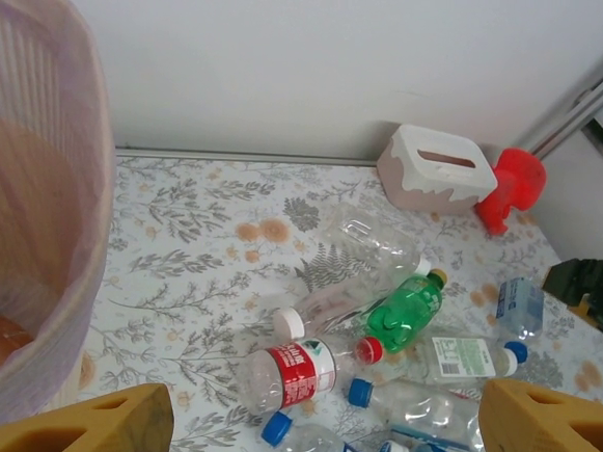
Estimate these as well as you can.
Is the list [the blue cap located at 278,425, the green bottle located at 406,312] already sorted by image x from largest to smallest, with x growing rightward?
no
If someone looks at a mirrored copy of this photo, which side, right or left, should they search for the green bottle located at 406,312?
left
